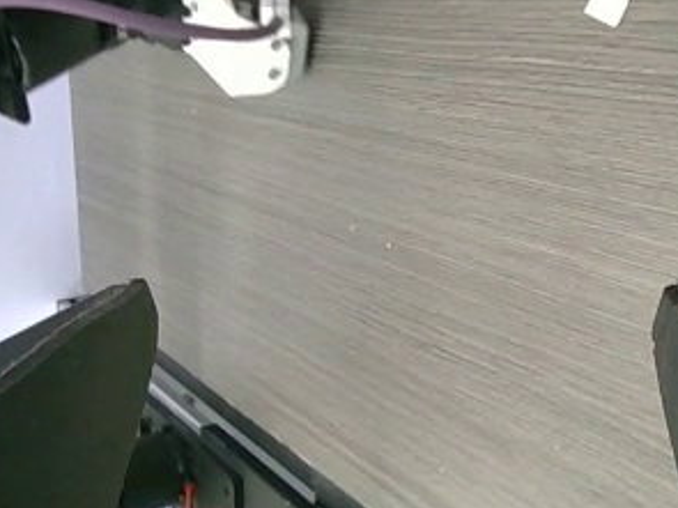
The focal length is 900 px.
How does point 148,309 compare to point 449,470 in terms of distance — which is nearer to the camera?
point 148,309

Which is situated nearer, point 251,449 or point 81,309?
point 81,309

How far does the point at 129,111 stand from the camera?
2.514 feet

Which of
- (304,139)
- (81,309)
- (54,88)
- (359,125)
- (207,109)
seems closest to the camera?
(81,309)

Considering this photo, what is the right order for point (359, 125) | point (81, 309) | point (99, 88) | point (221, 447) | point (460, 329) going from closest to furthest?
point (81, 309)
point (460, 329)
point (359, 125)
point (221, 447)
point (99, 88)

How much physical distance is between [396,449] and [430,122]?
194mm

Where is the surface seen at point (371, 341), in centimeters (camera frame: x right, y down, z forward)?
(2.0, 5.0, 52.6)

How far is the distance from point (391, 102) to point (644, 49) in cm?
16.4

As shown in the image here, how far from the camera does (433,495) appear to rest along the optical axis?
502 millimetres

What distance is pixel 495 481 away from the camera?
1.499ft

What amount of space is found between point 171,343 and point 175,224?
11.0 cm

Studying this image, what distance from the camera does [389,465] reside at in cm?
53.4

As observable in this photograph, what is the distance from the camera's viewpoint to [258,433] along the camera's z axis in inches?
26.38

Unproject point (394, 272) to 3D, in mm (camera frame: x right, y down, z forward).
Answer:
(31, 10, 497)

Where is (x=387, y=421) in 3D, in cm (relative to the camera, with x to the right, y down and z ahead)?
(2.9, 9.6, 52.7)

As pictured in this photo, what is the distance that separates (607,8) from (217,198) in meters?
0.37

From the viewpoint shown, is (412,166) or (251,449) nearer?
(412,166)

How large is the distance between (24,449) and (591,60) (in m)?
0.30

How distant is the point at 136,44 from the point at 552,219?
455 millimetres

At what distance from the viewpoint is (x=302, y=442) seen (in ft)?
2.02

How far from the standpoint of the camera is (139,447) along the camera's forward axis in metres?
0.75

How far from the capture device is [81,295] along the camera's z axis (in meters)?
1.04

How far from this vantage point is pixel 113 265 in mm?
857
